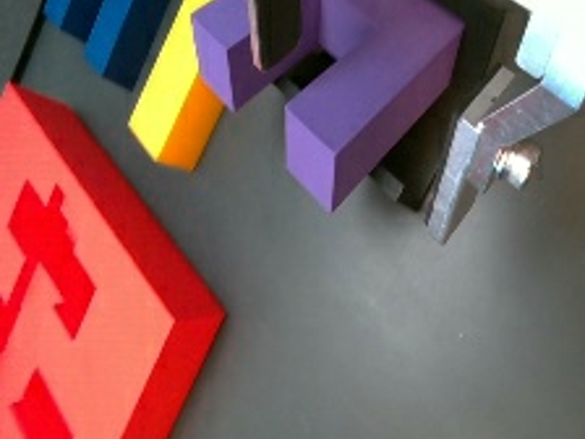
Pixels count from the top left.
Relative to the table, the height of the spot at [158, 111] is 0.037 m.
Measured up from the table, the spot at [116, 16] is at 0.030 m.
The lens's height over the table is 0.245 m.
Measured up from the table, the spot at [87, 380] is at 0.053 m.
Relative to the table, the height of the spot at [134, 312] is 0.054 m.
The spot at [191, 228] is 0.000 m above the table.
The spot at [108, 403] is 0.053 m above the table.
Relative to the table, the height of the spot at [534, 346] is 0.000 m.
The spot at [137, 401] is 0.053 m above the table.
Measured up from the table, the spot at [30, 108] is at 0.051 m.
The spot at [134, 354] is 0.054 m above the table.
